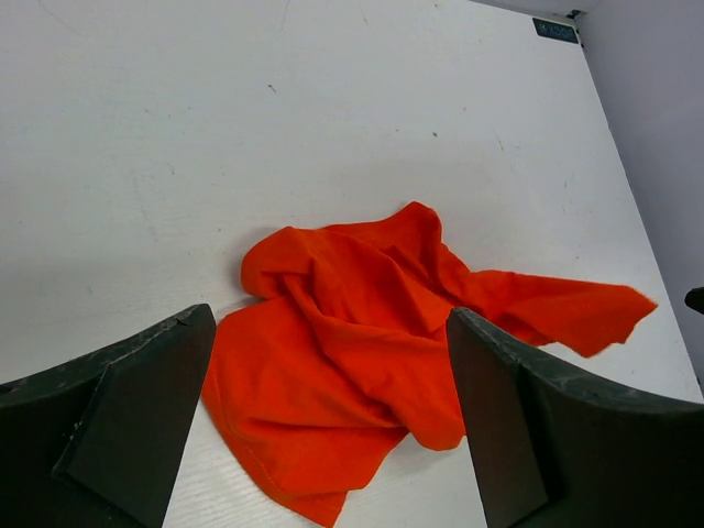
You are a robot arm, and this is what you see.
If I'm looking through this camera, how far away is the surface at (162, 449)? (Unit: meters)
Maybe 0.111 m.
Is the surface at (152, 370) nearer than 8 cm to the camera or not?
no
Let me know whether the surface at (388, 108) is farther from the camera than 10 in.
yes
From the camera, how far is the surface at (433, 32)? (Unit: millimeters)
570 mm or so.
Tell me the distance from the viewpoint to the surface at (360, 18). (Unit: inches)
I'd say 20.3 in.
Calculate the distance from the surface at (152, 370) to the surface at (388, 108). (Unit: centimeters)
They're about 46.1 cm apart.
